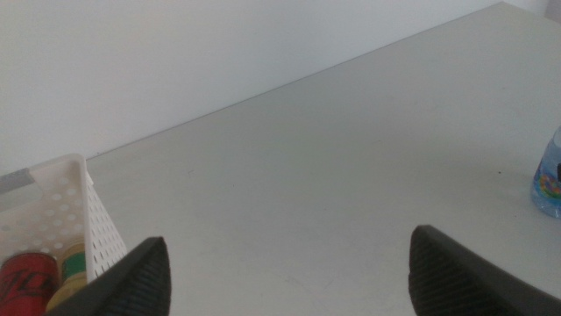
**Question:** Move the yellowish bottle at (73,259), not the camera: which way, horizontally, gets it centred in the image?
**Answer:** Right.

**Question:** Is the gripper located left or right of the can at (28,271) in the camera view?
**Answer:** Right.

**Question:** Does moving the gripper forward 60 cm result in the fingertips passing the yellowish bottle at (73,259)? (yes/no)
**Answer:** Yes.

